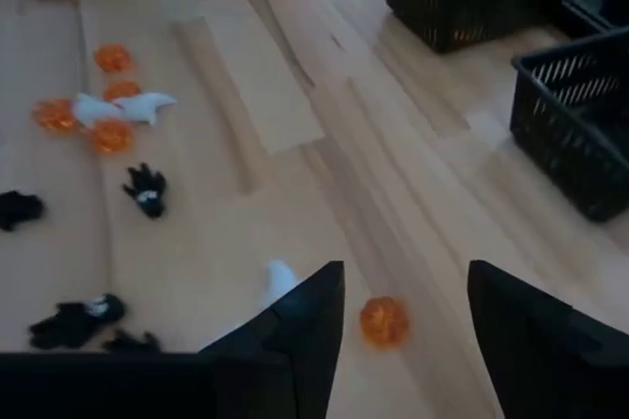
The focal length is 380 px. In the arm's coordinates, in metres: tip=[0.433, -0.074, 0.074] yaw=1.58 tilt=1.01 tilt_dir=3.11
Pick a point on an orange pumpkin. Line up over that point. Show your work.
Orange pumpkin: pixel (384, 322)
Where the gripper would land: (382, 358)
Error right in the picture: about 0.001 m
Error up in the picture: about 0.015 m
Picture right, in the arm's axes = (cos(yaw), sin(yaw)) = (cos(1.58), sin(1.58)) = (-0.009, 1.000)
Picture up, in the arm's axes = (-sin(yaw), cos(yaw)) = (-1.000, -0.009)
Move = error right * picture right + error up * picture up = 0.001 * (-0.009, 1.000) + 0.015 * (-1.000, -0.009) = (-0.015, 0.001) m
Goal = tip + move = (0.433, -0.074) + (-0.015, 0.001) = (0.418, -0.073) m
Distance to move = sqrt((-0.015)^2 + 0.001^2) = 0.015 m
Lined up before the move (within 0.02 m)? 0.015 < 0.02, so yes
